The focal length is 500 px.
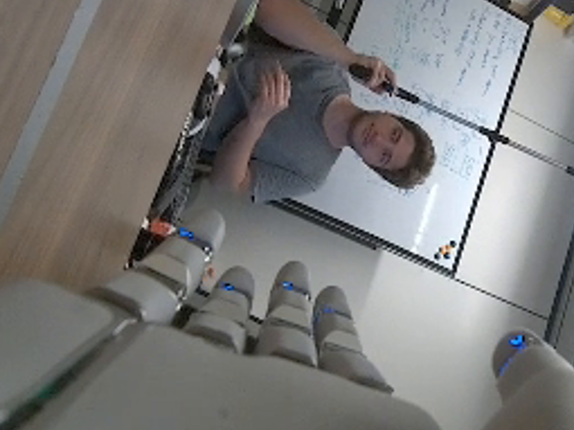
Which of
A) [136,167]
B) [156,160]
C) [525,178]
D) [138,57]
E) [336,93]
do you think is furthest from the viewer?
[525,178]

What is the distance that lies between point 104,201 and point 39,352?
0.371m

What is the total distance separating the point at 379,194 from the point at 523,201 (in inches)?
31.60

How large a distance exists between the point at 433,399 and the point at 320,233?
0.905 meters

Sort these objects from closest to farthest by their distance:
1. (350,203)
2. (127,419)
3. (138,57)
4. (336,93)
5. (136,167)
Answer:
(127,419)
(138,57)
(136,167)
(336,93)
(350,203)

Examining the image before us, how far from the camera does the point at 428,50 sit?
2.138 metres

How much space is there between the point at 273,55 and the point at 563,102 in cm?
165.9

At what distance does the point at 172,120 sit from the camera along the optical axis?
20.04 inches

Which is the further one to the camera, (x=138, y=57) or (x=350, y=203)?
(x=350, y=203)

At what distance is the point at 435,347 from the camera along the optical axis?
2.234 m

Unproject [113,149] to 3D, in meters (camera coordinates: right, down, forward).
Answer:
(-0.121, -0.043, 0.403)

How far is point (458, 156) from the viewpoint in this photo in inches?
81.58

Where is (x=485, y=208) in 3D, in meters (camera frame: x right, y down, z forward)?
(0.960, -0.032, 2.269)

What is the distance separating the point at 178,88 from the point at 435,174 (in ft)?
5.682

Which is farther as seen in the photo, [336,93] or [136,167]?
[336,93]

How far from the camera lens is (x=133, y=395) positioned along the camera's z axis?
0.067 metres

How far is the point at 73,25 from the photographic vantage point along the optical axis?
0.960ft

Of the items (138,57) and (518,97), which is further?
(518,97)

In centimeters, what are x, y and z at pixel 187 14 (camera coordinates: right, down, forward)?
(-7.6, -15.3, 44.9)

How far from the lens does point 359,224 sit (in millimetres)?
2043

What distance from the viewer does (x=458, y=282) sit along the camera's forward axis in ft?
7.353

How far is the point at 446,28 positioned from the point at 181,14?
6.517ft

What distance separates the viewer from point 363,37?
2.135 meters
